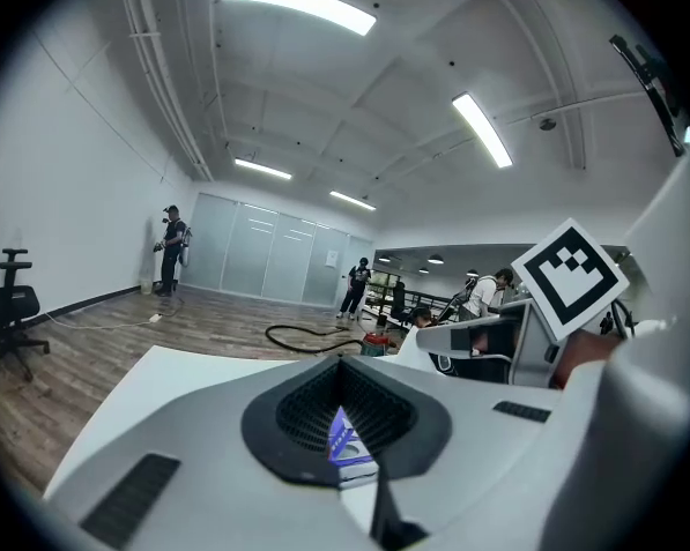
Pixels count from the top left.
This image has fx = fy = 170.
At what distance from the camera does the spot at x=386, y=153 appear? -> 3.15 m
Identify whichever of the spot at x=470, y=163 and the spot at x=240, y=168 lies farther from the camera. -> the spot at x=240, y=168
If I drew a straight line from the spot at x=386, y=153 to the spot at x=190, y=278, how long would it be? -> 5.35 m
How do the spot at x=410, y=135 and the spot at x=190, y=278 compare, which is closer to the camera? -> the spot at x=410, y=135
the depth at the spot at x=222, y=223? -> 3.66 m
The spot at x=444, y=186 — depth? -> 3.37 m
